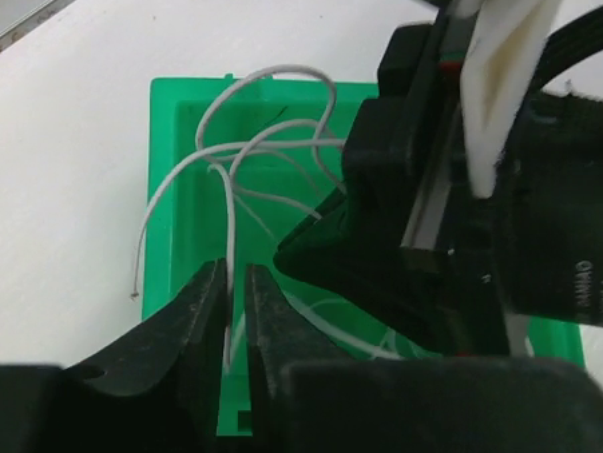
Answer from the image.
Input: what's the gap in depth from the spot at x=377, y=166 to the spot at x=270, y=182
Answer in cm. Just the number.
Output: 13.1
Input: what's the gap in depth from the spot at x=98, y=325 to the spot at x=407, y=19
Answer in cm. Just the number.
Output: 19.2
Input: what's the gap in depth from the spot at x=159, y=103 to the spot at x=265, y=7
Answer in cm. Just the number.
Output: 9.6
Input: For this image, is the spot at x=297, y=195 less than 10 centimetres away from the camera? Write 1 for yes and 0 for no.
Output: 0
